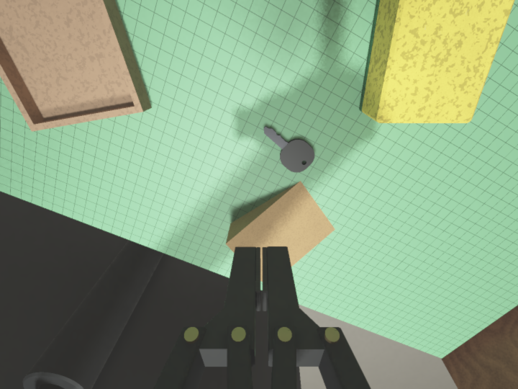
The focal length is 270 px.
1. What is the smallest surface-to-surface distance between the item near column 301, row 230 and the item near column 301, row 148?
10 mm.
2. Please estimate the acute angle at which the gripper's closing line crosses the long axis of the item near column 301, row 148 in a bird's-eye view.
41 deg.
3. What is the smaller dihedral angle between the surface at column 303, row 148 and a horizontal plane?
0 deg.
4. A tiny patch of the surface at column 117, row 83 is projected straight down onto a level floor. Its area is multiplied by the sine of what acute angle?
90 deg.
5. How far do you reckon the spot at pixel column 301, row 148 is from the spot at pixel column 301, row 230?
77 mm.
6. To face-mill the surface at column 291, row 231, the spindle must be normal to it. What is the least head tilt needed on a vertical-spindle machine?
22 deg.
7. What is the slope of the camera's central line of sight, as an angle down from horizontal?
62 deg.
